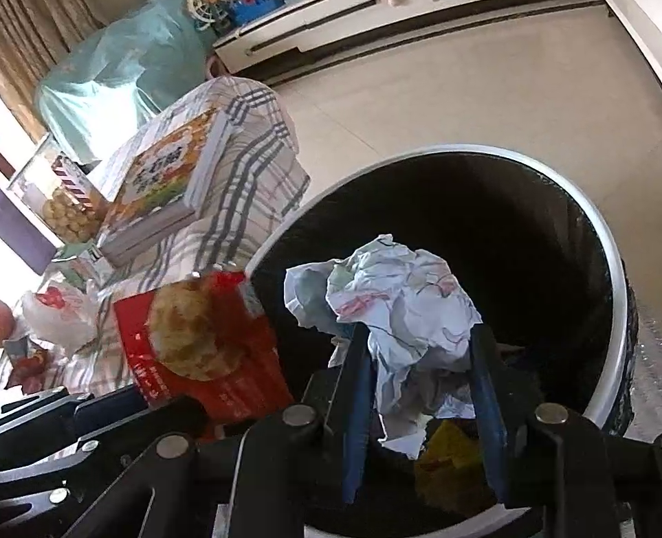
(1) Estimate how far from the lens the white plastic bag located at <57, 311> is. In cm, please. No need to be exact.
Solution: 32 cm
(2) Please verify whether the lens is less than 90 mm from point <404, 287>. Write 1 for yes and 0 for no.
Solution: 0
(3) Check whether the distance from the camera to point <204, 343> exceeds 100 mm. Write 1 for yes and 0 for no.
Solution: 1
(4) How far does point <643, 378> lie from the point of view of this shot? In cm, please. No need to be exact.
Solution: 33 cm
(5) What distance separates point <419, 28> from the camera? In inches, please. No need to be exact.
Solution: 58 in
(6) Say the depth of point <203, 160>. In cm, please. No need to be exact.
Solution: 40 cm
